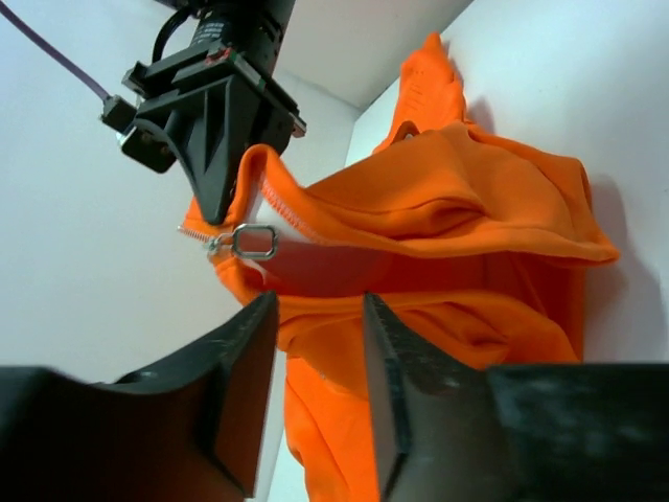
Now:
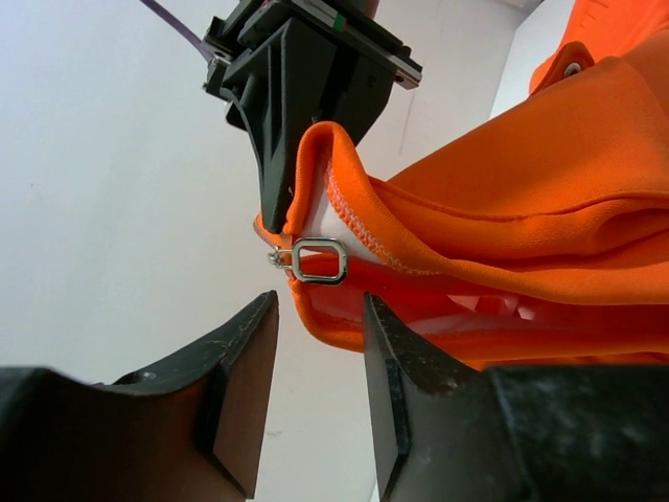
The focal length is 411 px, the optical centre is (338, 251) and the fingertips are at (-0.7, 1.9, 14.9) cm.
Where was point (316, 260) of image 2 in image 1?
[254, 240]
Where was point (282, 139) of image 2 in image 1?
[222, 156]
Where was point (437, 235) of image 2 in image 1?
[344, 218]
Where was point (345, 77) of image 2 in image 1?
[264, 121]
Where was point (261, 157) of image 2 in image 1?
[191, 171]
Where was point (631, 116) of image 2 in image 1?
[443, 158]
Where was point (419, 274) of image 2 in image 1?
[335, 245]
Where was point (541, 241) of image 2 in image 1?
[401, 224]
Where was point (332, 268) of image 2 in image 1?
[266, 246]
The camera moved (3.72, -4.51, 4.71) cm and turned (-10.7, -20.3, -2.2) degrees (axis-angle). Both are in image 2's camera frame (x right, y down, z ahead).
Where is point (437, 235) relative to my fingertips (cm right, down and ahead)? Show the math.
In image 1: (344, 218)
Lens distortion: small
Corrected for the turn = (344, 218) rotated by (10.7, 20.3, 2.2) degrees = (503, 136)
Parallax in y = 136 - 235 = -99 px
Pixels from centre = 136 - 251 = -115 px
Depth = (focal length · move down - pixels from centre · move ahead) / parallax = (411 · (-4.51) - (-115) · 4.71) / (-99) = (-1853.61 - (-541.65)) / (-99) = -1311.96 / (-99) = 13.3 cm
Right of the camera = (x - centre x) · depth / focal length = (437 - 338) · 13.3 / 411 = 3.2 cm
Down from the camera = (y - centre y) · depth / focal length = (235 - 251) · 13.3 / 411 = -0.5 cm
From the fingertips = (right, down, depth) - fingertips = (3.2, -0.5, 13.3) - (-0.7, 1.9, 14.9) = (3.9, -2.4, -1.6) cm
Is that point where the fingertips would close? no
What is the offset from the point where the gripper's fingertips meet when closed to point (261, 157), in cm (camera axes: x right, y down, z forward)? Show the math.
In image 1: (191, 171)
Lens distortion: small
Corrected for the turn = (191, 171) rotated by (10.7, 20.3, 2.2) degrees = (344, 91)
Parallax in x = 344 - 261 = 83 px
Pixels from centre = 344 - 338 = 6 px
Depth = (focal length · move right - pixels from centre · move ahead) / parallax = (411 · 3.72 - 6 · 4.71) / 83 = (1528.92 - 28.26) / 83 = 1500.66 / 83 = 18.1 cm
Right of the camera = (x - centre x) · depth / focal length = (261 - 338) · 18.1 / 411 = -3.4 cm
Down from the camera = (y - centre y) · depth / focal length = (157 - 251) · 18.1 / 411 = -4.1 cm
From the fingertips = (right, down, depth) - fingertips = (-3.4, -4.1, 18.1) - (-0.7, 1.9, 14.9) = (-2.7, -6.0, 3.2) cm
Is that point where the fingertips would close? no
